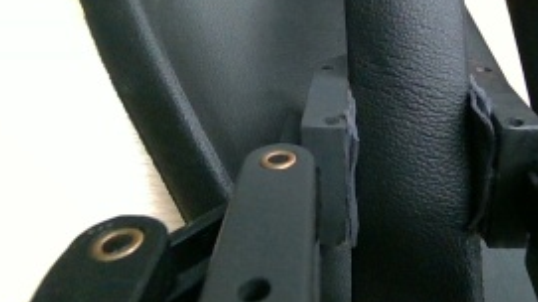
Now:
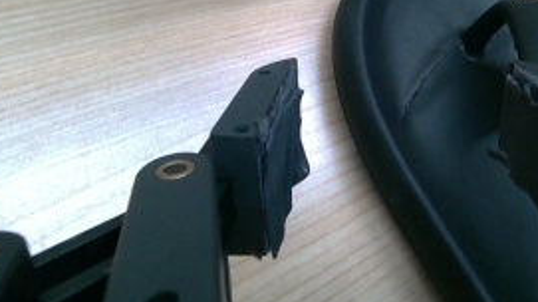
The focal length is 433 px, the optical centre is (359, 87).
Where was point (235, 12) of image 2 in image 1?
out of view
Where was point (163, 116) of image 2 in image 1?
out of view
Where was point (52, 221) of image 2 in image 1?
out of view
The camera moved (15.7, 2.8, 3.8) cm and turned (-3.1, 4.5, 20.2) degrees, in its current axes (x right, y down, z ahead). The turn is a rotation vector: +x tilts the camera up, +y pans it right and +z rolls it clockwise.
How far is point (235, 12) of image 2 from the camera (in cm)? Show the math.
In image 1: out of view, so can't triangulate
Estimated depth ≈ 17.9 cm
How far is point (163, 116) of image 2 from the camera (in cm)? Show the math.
In image 1: out of view, so can't triangulate
Estimated depth ≈ 15.3 cm
